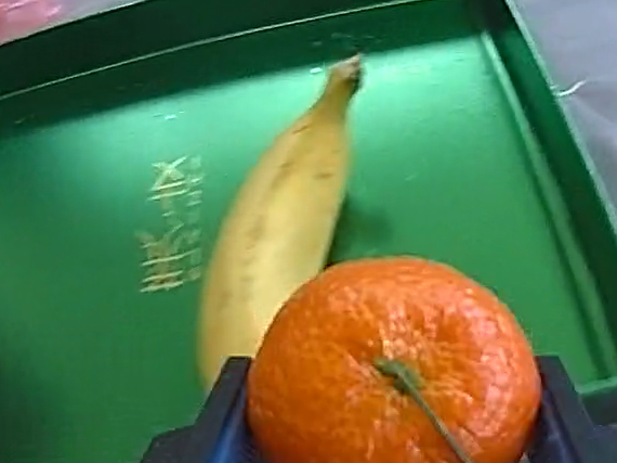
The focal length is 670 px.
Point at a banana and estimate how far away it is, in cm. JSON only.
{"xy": [276, 218], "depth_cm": 20.5}
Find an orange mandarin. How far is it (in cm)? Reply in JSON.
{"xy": [396, 394], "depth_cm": 9.2}
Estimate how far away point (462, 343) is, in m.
0.10
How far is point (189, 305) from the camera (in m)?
0.22
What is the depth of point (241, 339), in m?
0.17
